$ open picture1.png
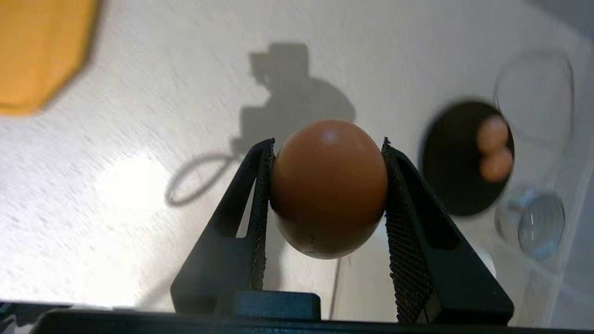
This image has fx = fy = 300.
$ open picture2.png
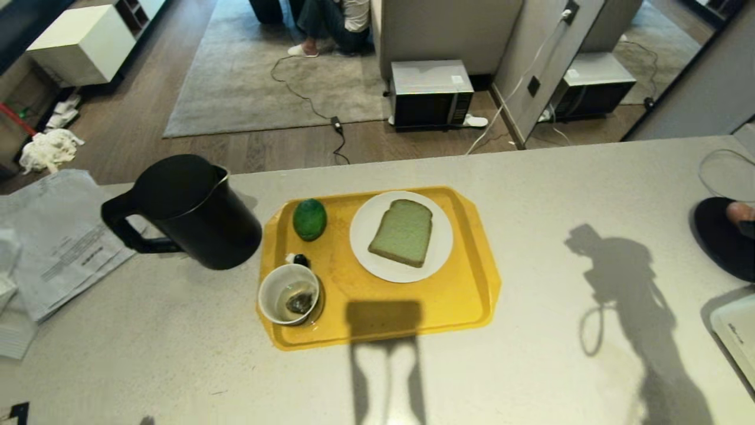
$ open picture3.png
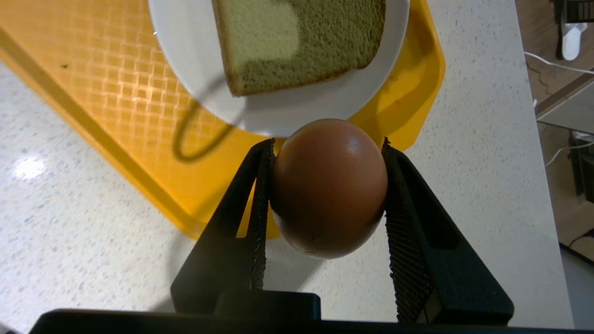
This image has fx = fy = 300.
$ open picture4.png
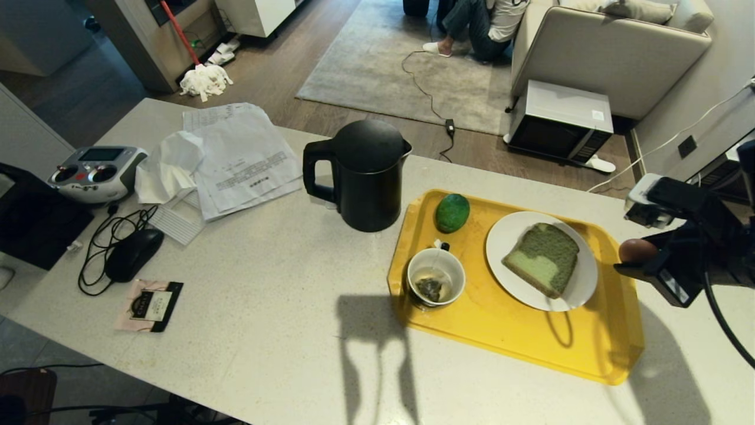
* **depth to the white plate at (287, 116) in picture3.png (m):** 0.26
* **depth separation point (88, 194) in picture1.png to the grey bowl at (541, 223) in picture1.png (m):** 0.22
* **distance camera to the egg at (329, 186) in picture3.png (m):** 0.09
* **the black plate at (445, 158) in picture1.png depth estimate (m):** 0.46
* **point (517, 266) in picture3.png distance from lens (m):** 0.46
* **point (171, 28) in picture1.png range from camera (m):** 0.34
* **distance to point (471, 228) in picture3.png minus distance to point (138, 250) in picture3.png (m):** 0.10
